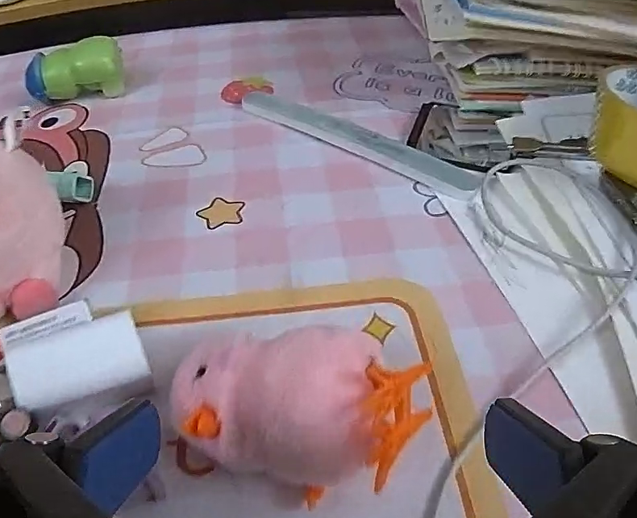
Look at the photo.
depth at pixel <32, 384> - 19 centimeters
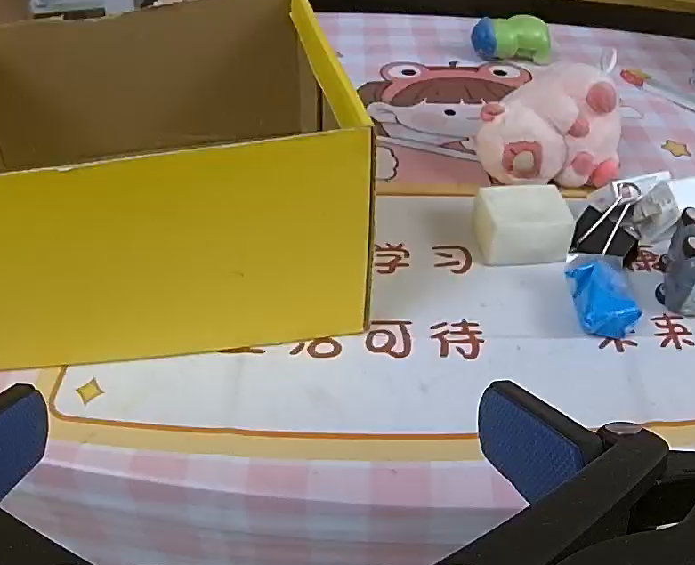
depth at pixel <506, 511> - 27 centimeters
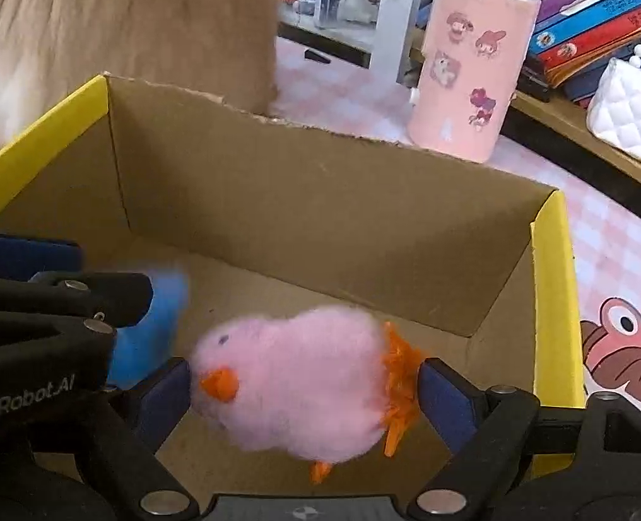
depth at pixel <411, 281> - 26 centimeters
